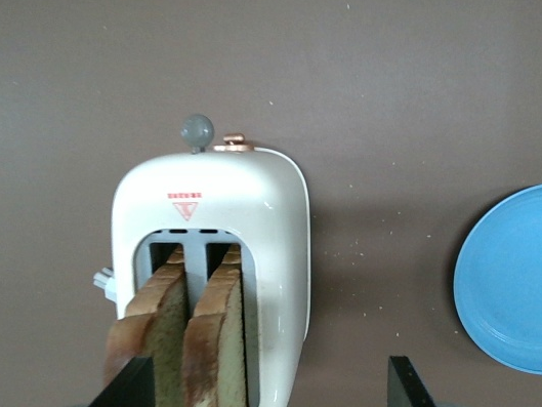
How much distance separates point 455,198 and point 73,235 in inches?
16.80

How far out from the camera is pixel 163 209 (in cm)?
27.6

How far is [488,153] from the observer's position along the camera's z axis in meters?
0.38

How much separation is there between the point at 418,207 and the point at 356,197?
0.07 m

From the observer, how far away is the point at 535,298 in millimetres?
388

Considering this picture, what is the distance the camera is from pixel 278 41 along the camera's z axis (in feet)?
1.33

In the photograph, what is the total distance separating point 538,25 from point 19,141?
55.6 cm

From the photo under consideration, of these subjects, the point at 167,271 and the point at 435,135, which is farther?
the point at 435,135

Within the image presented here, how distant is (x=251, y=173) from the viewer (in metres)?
0.27

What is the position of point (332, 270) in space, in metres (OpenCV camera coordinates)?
(0.067, 0.072, 0.427)

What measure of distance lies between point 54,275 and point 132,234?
0.868ft

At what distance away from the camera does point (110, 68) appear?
0.44 m

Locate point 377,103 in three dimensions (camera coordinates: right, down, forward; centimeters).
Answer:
(10.8, -10.1, 39.7)

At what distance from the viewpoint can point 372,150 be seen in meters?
0.40

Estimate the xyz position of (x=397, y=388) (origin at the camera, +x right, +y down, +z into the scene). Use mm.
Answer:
(42, 62, 129)

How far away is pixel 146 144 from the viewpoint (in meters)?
0.44

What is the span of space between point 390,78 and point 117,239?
11.52 inches

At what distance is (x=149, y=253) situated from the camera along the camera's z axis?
289 millimetres

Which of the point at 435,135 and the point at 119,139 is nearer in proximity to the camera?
the point at 435,135

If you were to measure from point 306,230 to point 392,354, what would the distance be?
0.18m

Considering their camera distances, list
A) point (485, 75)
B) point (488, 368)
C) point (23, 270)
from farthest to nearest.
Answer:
point (23, 270)
point (488, 368)
point (485, 75)

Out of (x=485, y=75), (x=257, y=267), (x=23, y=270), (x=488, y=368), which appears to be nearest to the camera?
(x=257, y=267)

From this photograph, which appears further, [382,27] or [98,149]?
[98,149]
